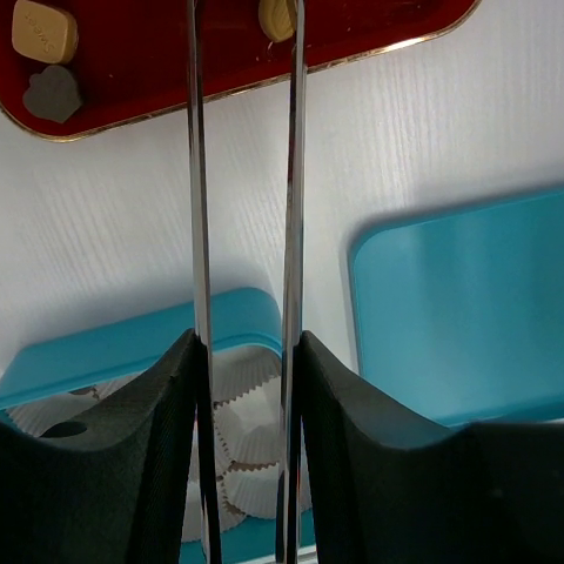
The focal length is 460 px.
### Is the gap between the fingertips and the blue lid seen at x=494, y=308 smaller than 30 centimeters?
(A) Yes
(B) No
A

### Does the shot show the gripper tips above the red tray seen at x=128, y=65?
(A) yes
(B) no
B

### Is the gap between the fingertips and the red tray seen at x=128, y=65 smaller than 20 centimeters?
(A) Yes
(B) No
A

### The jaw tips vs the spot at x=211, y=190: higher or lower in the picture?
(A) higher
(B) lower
B

